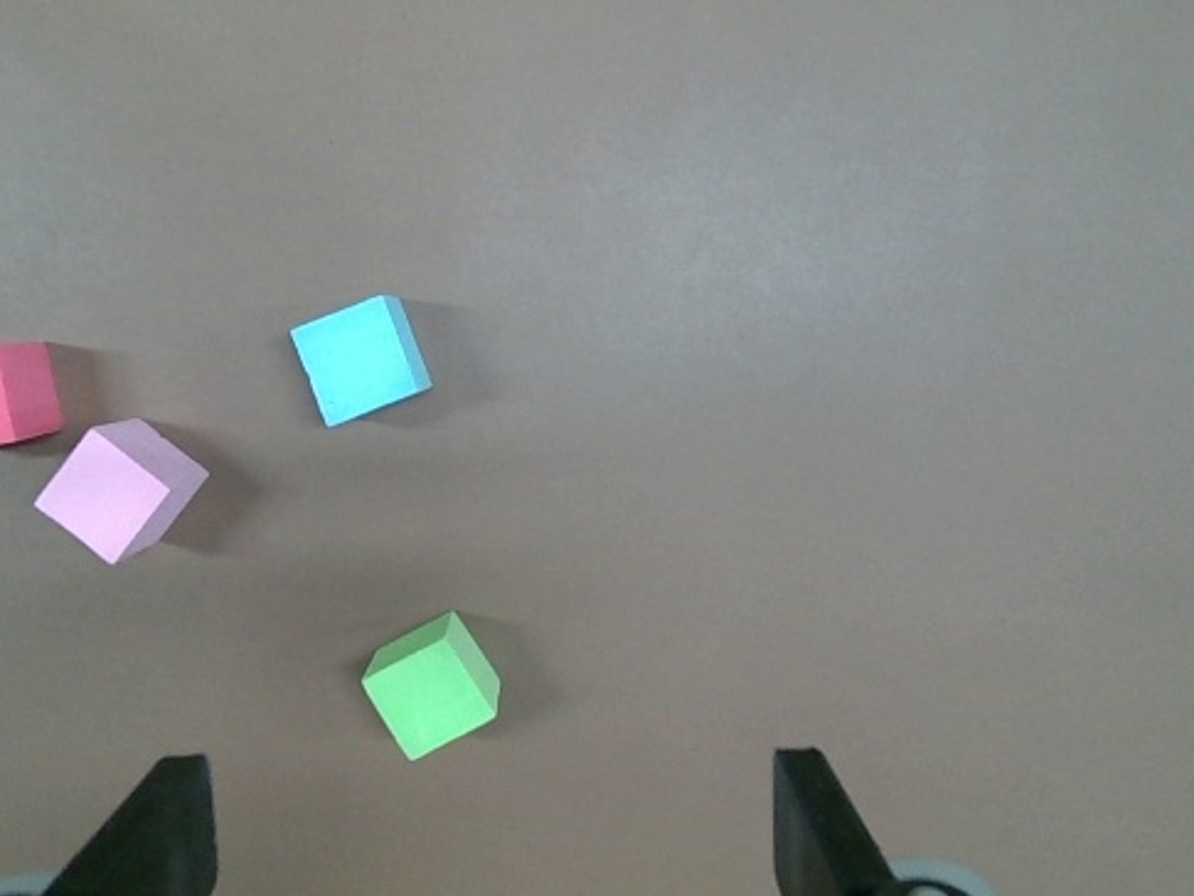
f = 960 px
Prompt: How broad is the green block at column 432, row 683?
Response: 7cm.

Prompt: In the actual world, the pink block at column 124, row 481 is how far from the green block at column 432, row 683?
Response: 22cm.

